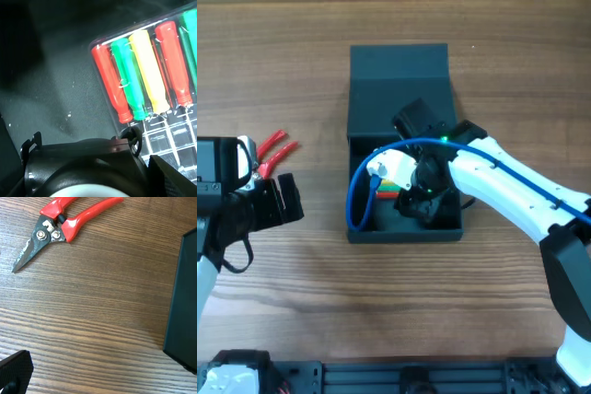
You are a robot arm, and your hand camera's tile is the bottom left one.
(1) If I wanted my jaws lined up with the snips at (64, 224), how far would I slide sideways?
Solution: Left by 2.5 inches.
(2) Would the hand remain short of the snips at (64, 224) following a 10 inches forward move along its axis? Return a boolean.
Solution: False
